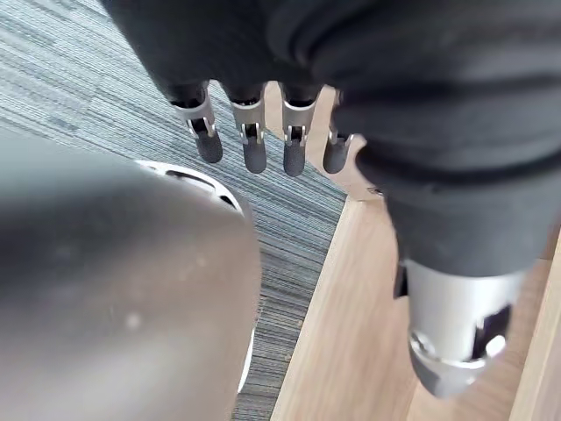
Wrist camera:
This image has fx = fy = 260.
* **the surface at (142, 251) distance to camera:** 70 millimeters.
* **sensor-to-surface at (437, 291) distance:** 58 millimeters.
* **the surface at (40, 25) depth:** 463 millimeters.
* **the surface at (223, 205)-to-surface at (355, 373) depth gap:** 512 millimeters.
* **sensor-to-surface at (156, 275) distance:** 70 millimeters.
